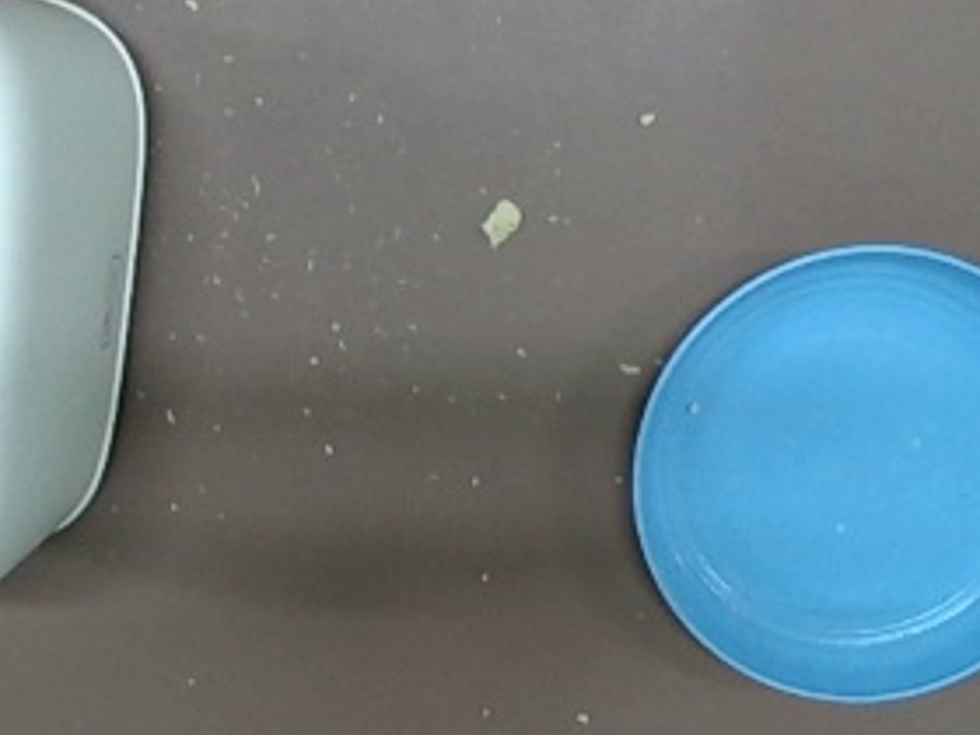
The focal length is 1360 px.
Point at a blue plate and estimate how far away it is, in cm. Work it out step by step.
Position in the image: (866, 467)
Edge pixels: (868, 246), (868, 701)
Span in pixels = 701 - 246 = 455 px
Physical span: about 19.8 cm
Depth = focal length * physical span / span in pixels = 1360 * 19.8 / 455 = 59.2 cm
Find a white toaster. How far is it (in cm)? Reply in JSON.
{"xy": [5, 215], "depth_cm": 42.6}
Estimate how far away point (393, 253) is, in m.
0.582
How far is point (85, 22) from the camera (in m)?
0.544
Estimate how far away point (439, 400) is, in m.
0.591
